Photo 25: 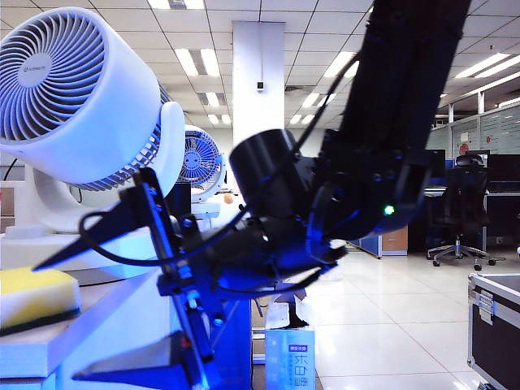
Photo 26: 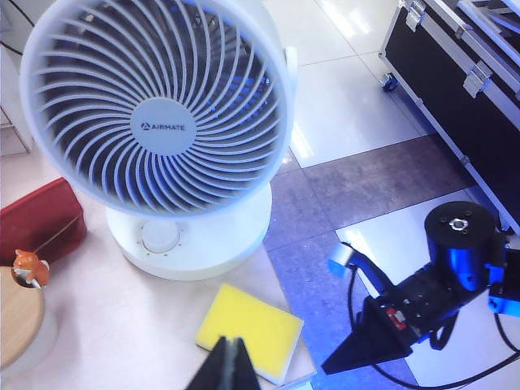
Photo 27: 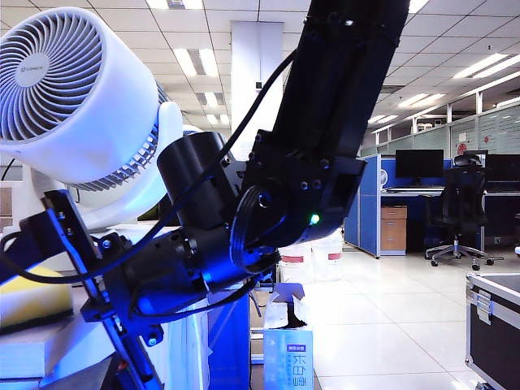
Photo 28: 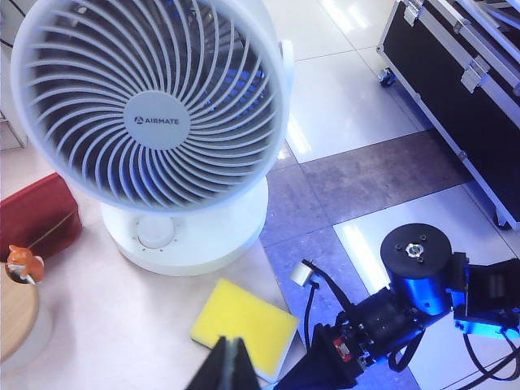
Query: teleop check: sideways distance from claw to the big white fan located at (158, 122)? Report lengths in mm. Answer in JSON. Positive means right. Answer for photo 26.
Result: {"right_mm": -70}
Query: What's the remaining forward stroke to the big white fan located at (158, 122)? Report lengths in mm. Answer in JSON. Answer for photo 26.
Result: {"value_mm": 191}
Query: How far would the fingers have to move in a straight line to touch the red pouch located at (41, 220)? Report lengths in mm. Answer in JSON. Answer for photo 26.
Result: {"value_mm": 398}
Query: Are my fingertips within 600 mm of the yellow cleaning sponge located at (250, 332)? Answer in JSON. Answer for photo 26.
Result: {"value": true}
